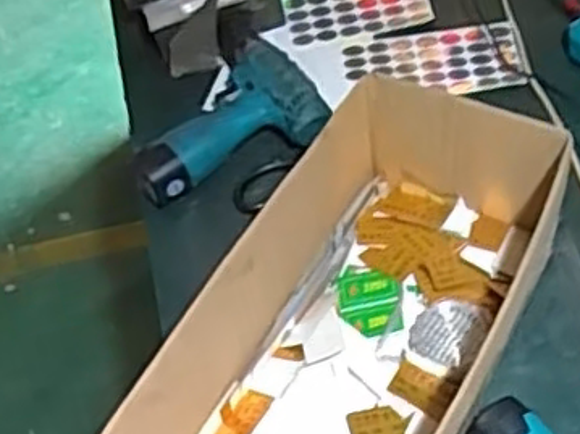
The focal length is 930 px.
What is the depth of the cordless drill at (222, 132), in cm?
93.1
